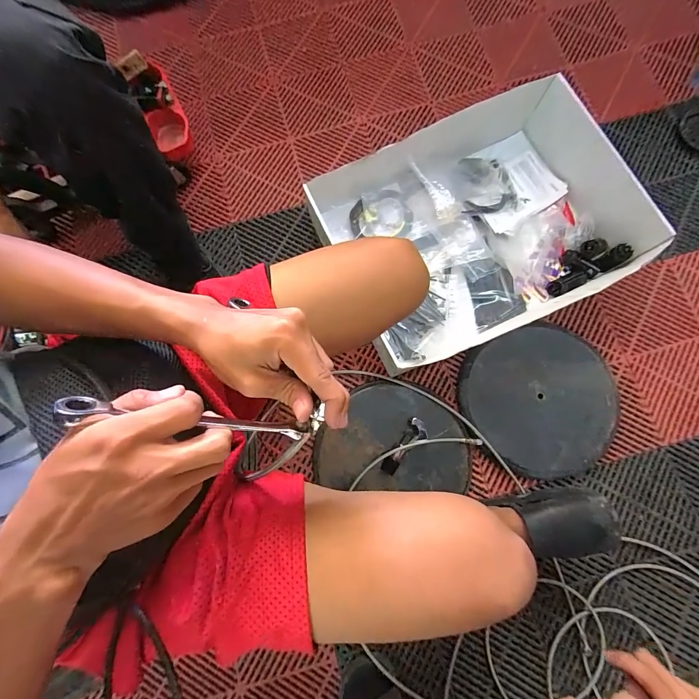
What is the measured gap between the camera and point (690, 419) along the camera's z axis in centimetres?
74.8

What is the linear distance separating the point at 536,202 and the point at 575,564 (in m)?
0.819

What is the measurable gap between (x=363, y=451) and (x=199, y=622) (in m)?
0.486

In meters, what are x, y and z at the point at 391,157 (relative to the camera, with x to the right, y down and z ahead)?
(0.091, -0.415, 0.734)

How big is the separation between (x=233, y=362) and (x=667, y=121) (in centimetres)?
130.8

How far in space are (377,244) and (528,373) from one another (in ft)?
1.841

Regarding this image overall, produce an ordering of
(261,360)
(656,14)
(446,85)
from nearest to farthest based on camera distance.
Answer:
(261,360), (446,85), (656,14)

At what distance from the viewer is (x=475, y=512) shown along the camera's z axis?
0.963 ft

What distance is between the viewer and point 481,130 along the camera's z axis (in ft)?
2.683

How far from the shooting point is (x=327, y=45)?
0.978m

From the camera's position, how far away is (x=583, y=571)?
0.696 m

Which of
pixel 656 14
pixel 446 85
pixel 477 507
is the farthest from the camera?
pixel 656 14

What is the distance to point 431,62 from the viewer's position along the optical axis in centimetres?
96.0

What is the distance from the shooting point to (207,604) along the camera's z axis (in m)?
0.284

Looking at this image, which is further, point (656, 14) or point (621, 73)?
point (656, 14)

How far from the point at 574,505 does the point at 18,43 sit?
37.58 inches

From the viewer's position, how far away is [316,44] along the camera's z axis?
3.209 feet

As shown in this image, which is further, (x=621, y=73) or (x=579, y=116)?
(x=621, y=73)

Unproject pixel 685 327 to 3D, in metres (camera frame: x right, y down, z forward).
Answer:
(0.786, -0.051, 0.793)

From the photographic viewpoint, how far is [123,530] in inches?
7.75

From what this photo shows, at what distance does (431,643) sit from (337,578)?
23.87 inches

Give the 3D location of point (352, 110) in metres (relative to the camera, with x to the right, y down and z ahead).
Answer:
(0.009, -0.657, 0.929)

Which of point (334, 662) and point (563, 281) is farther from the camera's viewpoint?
point (563, 281)
